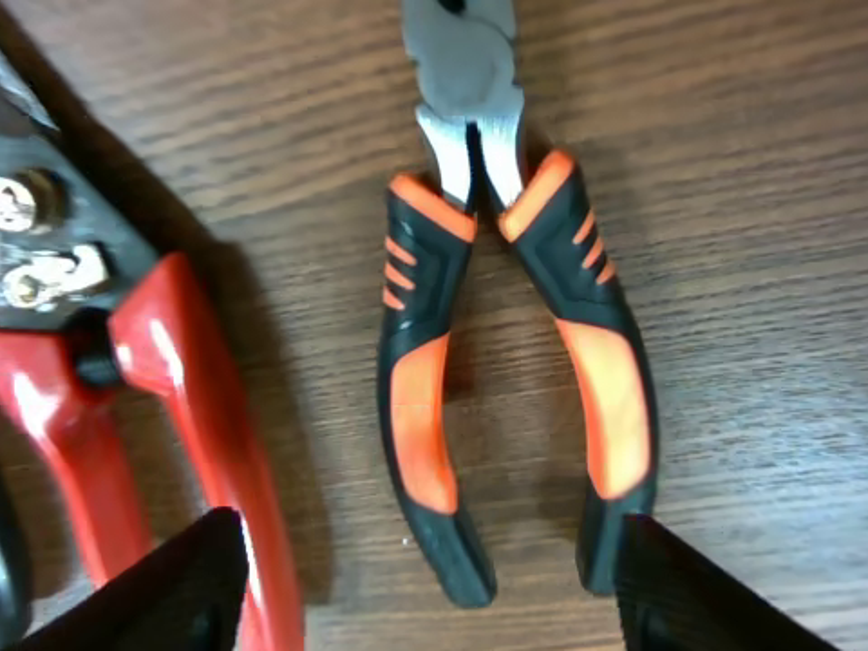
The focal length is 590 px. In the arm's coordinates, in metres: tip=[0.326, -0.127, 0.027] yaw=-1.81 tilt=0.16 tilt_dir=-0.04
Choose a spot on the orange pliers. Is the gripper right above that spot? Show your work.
Orange pliers: at (422, 380)
Going straight down, the gripper lands at: (431, 474)
Gap right in the picture ~ -0.002 m
Gap up in the picture ~ 0.020 m
Picture right, in the arm's axes = (cos(yaw), sin(yaw)) = (cos(-1.81), sin(-1.81)) = (-0.237, -0.972)
Picture up, in the arm's axes = (-sin(yaw), cos(yaw)) = (0.972, -0.237)
Move = gap right * picture right + gap up * picture up = -0.002 * (-0.237, -0.972) + 0.020 * (0.972, -0.237) = (0.020, -0.003) m
Goal = tip + move = (0.326, -0.127) + (0.020, -0.003) = (0.346, -0.130) m
Length of the move = sqrt(0.020**2 + (-0.003)**2) = 0.02022 m
Lined up (within 0.02 m)? 0.02022 >= 0.02, so no
